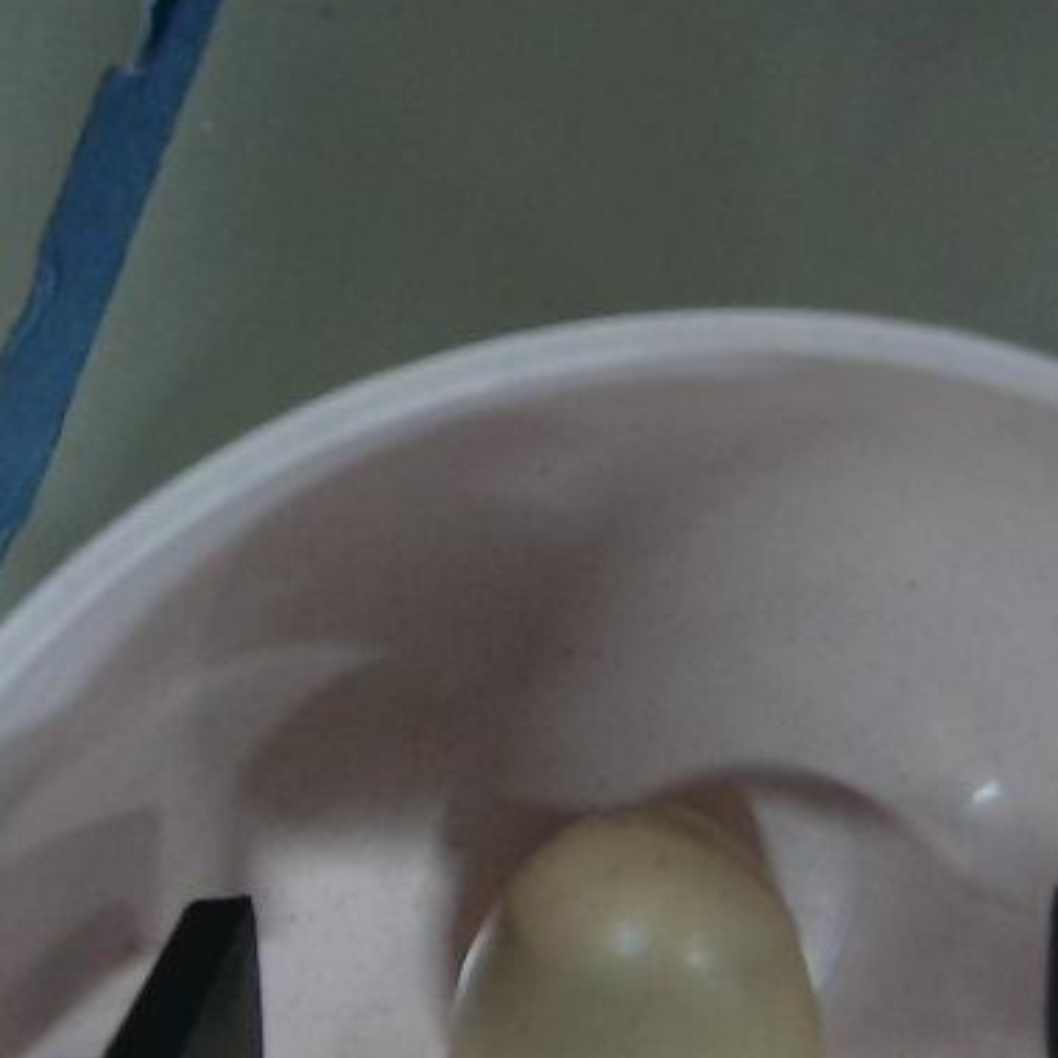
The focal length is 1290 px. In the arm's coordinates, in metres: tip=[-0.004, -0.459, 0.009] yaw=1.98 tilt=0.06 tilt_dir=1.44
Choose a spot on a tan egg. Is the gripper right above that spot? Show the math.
Tan egg: pixel (632, 978)
Spot straight below the gripper: (643, 925)
Gap right in the image ~ -0.003 m
Gap up in the image ~ 0.005 m (measured parallel to the ground, though from here the point appears below the landing spot)
Image right, in the arm's axes = (cos(yaw), sin(yaw)) = (cos(1.98), sin(1.98)) = (-0.398, 0.917)
Image up, in the arm's axes = (-sin(yaw), cos(yaw)) = (-0.917, -0.398)
Move = gap right * image right + gap up * image up = -0.003 * (-0.398, 0.917) + 0.005 * (-0.917, -0.398) = (-0.003, -0.005) m
Target = tip + move = (-0.004, -0.459) + (-0.003, -0.005) = (-0.007, -0.464) m
Length of the move = sqrt((-0.003)**2 + (-0.005)**2) = 0.006 m
Lined up (within 0.02 m)? 0.006 < 0.02, so yes
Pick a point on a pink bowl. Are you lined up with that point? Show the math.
Pink bowl: pixel (763, 487)
Spot straight below the gripper: (643, 925)
Gap right in the image ~ 0.016 m
Gap up in the image ~ 0.054 m
Image right, in the arm's axes = (cos(yaw), sin(yaw)) = (cos(1.98), sin(1.98)) = (-0.398, 0.917)
Image up, in the arm's axes = (-sin(yaw), cos(yaw)) = (-0.917, -0.398)
Move = gap right * image right + gap up * image up = 0.016 * (-0.398, 0.917) + 0.054 * (-0.917, -0.398) = (-0.056, -0.007) m
Target = tip + move = (-0.004, -0.459) + (-0.056, -0.007) = (-0.060, -0.466) m
Length of the move = sqrt((-0.056)**2 + (-0.007)**2) = 0.056 m
Lined up (within 0.02 m)? 0.056 >= 0.02, so no
